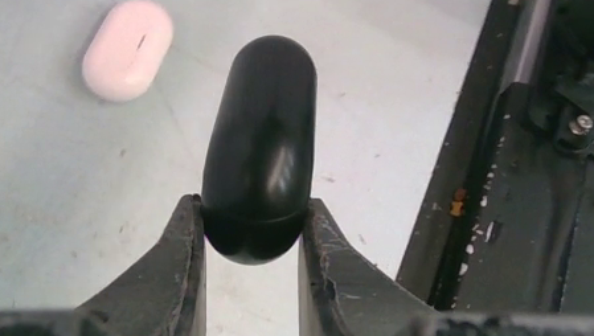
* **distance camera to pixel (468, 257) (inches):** 13
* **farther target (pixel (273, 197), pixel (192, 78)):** pixel (192, 78)
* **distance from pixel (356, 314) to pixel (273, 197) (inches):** 2
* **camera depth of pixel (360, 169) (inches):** 14
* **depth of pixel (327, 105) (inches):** 14
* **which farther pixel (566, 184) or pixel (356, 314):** pixel (566, 184)
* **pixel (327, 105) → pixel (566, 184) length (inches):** 6
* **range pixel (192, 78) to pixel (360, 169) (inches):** 5
